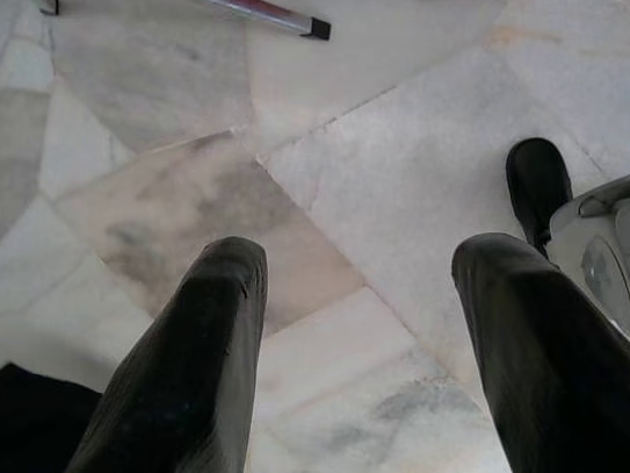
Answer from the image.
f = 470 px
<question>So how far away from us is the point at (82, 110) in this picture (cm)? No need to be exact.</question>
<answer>Somewhere near 71cm.</answer>
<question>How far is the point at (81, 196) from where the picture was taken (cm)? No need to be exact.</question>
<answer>Approximately 74cm.</answer>
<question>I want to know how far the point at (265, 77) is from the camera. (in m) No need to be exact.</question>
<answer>That's 0.64m.</answer>
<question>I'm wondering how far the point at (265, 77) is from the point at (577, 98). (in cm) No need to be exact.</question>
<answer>Best guess: 40cm.</answer>
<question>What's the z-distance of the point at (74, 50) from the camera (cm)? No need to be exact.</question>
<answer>I'd estimate 70cm.</answer>
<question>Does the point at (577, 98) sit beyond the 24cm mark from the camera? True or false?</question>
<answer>True</answer>
